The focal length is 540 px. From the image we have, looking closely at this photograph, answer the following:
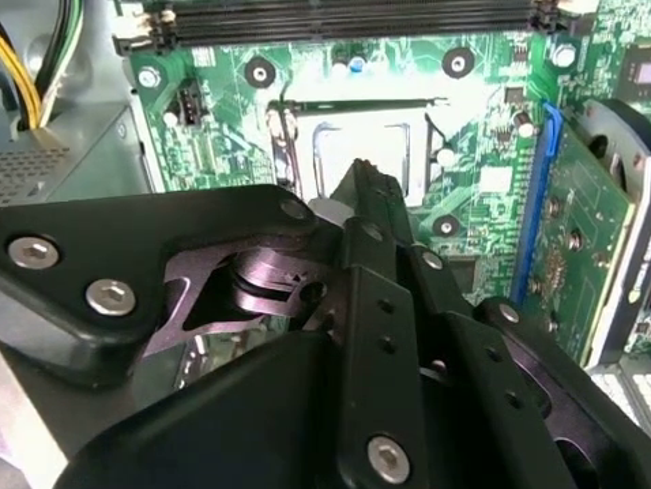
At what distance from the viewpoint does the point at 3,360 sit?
68 mm

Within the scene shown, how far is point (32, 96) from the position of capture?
0.193 m

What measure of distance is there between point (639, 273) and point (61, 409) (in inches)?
6.59

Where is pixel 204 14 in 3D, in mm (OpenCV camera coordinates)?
(-43, -82, 189)

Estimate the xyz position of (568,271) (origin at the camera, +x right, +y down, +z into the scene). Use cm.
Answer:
(9.1, 1.0, 20.0)

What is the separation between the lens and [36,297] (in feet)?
0.218

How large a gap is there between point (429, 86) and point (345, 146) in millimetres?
40

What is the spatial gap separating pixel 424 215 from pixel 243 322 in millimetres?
150

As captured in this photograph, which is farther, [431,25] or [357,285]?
[431,25]

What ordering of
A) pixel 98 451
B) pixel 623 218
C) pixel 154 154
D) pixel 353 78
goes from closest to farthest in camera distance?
1. pixel 98 451
2. pixel 623 218
3. pixel 353 78
4. pixel 154 154

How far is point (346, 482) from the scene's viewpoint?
0.059 meters

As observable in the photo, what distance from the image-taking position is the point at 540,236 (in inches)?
8.98

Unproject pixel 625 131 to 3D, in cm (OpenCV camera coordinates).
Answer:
(9.1, -3.4, 16.1)

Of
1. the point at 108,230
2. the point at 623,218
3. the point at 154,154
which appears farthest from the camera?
the point at 154,154

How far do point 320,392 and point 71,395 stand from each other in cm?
3.3

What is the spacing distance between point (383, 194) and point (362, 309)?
68 mm

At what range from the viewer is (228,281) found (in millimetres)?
113

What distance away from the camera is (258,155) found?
0.228 meters

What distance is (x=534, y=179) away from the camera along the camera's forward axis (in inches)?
8.84

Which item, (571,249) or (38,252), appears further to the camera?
(571,249)

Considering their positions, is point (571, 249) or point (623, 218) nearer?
point (623, 218)

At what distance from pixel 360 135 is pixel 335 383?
154 millimetres

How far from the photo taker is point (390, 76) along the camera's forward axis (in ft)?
0.675
